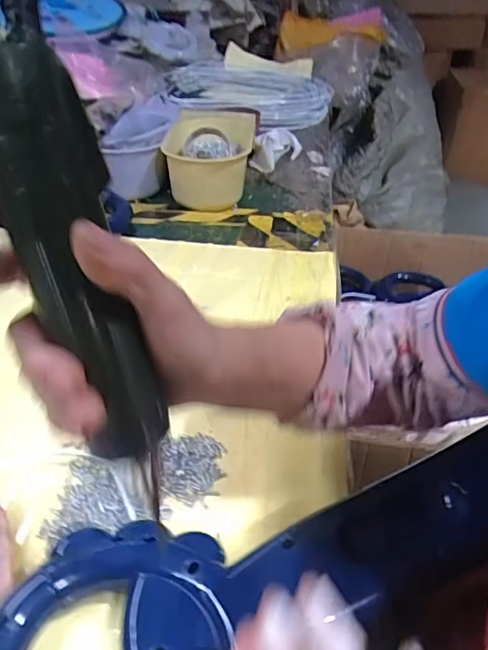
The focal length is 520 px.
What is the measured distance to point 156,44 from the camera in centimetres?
154.9

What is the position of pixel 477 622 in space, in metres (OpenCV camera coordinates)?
(0.152, 0.194, 0.338)

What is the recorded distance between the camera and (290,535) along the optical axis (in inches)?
13.11

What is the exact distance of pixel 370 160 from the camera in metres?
2.057

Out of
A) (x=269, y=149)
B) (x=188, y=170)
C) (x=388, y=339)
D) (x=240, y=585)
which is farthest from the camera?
(x=269, y=149)

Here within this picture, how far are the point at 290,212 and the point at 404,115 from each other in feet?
5.585

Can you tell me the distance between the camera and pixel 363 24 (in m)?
2.100

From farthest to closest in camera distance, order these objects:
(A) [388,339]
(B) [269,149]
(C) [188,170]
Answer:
(B) [269,149], (C) [188,170], (A) [388,339]

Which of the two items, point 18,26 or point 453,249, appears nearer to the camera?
point 18,26

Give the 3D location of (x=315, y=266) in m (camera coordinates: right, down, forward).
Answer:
(0.095, -0.078, 0.699)

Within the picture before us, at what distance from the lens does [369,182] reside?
2.145m

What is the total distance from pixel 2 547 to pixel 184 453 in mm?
144

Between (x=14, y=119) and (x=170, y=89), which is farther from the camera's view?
(x=170, y=89)

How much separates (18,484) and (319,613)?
0.283 m

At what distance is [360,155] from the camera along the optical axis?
2018mm

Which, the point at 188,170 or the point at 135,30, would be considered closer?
the point at 188,170

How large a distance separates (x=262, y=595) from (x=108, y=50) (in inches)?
49.40

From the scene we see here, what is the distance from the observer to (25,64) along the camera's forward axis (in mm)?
200

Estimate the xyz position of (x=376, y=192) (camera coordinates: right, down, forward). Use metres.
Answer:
(0.525, -0.525, 2.069)

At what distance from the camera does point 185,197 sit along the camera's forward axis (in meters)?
0.818

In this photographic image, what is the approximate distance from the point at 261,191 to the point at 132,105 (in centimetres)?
31.8

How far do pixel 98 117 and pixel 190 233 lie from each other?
33.5 cm

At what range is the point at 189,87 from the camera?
154.6 cm
